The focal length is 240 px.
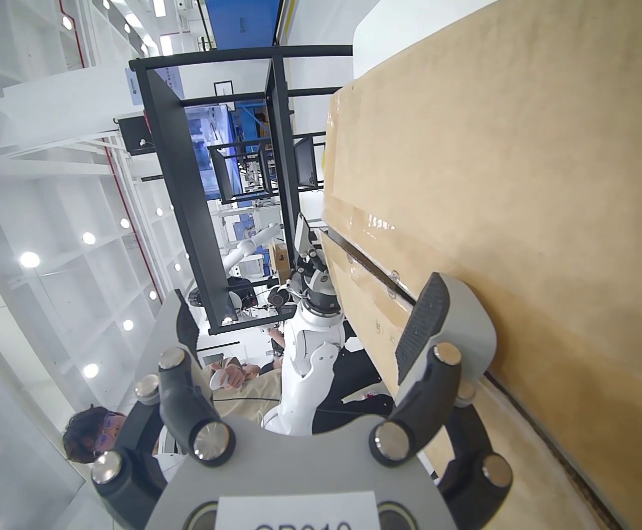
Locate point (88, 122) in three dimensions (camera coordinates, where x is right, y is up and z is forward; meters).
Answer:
(-2.729, 1.672, 2.613)

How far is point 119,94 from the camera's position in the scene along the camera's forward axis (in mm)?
2515

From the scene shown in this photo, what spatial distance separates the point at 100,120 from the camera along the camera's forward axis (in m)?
2.613

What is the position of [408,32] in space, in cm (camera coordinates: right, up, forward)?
(12.6, 32.9, 32.0)

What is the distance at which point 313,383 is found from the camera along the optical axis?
1.372ft

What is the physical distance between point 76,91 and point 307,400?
4058 mm

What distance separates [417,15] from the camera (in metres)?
0.293

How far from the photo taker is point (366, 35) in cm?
42.0

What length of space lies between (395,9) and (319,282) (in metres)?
0.422

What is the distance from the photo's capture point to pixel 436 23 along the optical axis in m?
0.268

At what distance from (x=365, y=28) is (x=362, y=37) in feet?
0.053

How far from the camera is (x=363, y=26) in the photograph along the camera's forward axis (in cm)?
42.3

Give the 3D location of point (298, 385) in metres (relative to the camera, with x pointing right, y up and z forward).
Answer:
(-0.036, -0.212, 0.422)

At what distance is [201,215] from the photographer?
83.2cm

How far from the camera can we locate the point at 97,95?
8.161 feet
